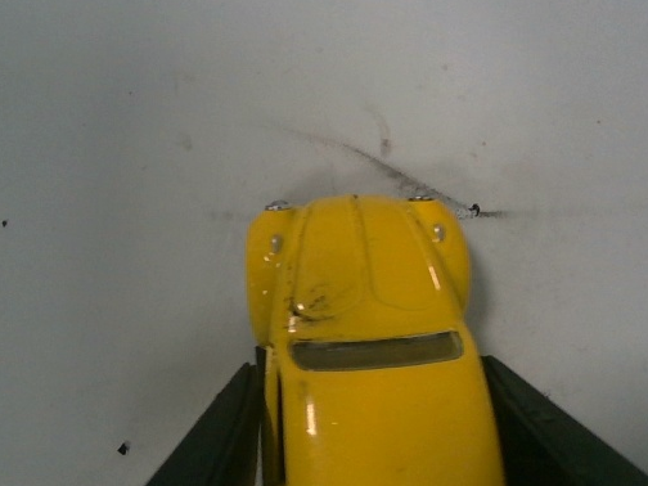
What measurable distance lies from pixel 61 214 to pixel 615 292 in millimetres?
142

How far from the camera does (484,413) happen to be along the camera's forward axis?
0.09m

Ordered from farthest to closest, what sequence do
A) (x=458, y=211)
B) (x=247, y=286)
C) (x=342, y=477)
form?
(x=458, y=211) → (x=247, y=286) → (x=342, y=477)

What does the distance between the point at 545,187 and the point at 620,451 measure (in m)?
0.08

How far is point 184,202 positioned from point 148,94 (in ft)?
0.11

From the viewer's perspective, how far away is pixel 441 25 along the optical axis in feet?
0.51

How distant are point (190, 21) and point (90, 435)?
0.12m

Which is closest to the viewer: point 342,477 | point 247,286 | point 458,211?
point 342,477

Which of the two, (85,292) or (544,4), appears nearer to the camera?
(85,292)

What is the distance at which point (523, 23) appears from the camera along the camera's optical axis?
157mm

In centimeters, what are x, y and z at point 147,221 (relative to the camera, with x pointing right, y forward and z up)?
(-4.5, 12.8, 0.5)

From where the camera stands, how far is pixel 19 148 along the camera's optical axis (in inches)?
5.20

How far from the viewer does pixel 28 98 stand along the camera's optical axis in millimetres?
137

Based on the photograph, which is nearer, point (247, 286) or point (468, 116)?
point (247, 286)

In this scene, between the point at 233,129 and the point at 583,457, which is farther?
the point at 233,129

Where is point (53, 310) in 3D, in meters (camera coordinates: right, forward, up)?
(-0.065, 0.119, -0.016)

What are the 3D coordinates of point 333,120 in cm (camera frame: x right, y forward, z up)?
(0.3, 14.2, 3.4)

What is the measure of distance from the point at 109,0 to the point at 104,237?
0.08 meters

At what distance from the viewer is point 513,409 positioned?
87mm

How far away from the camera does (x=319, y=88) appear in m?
0.15

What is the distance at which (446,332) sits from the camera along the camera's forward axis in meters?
0.09

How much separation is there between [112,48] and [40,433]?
10.5cm

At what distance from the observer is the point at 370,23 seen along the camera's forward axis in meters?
0.15
